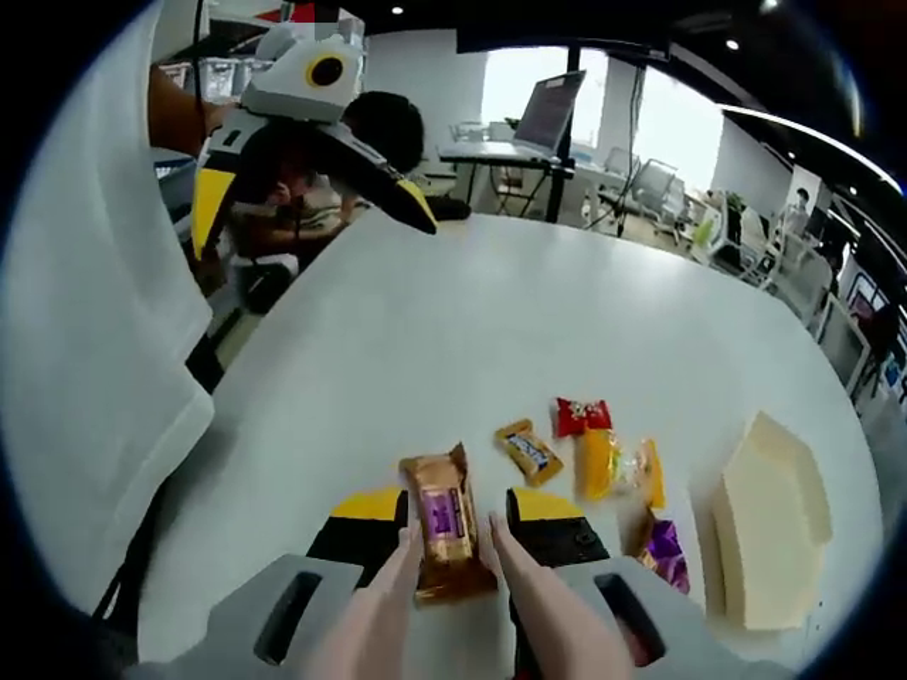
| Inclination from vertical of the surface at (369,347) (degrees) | 90 |
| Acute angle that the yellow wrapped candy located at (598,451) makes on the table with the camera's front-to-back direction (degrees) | 7 |
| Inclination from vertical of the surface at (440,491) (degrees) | 77 |
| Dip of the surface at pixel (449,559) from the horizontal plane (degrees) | 18 |
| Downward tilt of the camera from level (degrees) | 42 |
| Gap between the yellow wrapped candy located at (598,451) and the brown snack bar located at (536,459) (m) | 0.012 |
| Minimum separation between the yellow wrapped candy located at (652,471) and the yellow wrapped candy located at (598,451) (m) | 0.018 |
